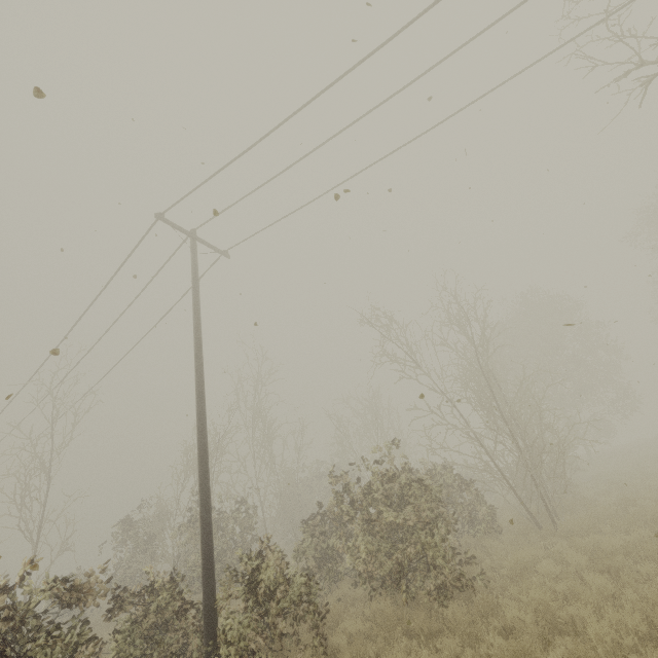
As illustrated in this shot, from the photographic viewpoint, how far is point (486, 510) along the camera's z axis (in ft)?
38.5

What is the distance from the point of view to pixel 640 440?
3359 cm

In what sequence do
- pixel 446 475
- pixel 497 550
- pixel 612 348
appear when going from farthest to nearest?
pixel 612 348
pixel 446 475
pixel 497 550

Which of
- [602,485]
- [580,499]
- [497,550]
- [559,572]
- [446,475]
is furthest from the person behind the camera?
[602,485]

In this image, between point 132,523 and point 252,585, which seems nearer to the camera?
point 252,585

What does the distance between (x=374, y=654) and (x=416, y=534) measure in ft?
7.69

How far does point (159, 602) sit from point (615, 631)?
8522mm

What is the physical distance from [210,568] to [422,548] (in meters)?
5.02

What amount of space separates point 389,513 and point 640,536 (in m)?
5.57

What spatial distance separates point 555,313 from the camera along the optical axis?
27.6 m

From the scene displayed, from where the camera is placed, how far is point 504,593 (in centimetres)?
769

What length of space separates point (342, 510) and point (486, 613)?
4.23 metres

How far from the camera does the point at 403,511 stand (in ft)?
27.9

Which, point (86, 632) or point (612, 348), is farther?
point (612, 348)

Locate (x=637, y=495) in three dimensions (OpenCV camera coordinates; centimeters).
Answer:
(1154, 620, 1229)

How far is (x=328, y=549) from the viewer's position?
35.2 feet

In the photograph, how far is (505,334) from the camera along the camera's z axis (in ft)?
99.3

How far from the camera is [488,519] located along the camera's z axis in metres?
12.4

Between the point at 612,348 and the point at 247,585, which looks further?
the point at 612,348

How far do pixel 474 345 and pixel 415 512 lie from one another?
322 inches

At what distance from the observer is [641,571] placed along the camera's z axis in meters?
6.66

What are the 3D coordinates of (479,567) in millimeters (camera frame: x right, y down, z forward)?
(4331, 6844, 9461)

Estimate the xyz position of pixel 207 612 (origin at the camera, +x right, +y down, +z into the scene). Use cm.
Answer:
(-251, 583, 678)
